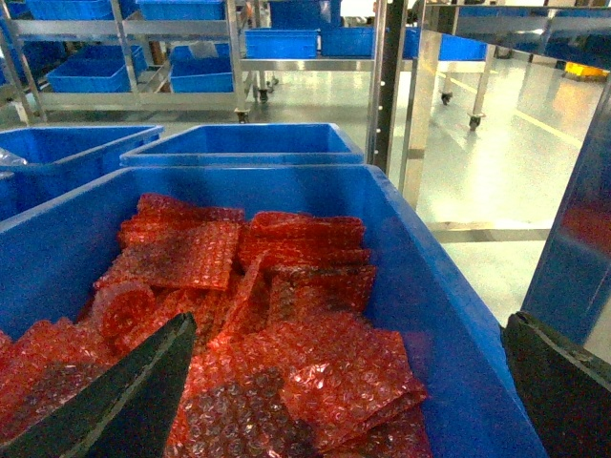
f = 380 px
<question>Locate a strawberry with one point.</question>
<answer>not in this picture</answer>
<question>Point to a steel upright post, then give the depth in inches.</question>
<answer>[387, 86], 29.9 inches</answer>
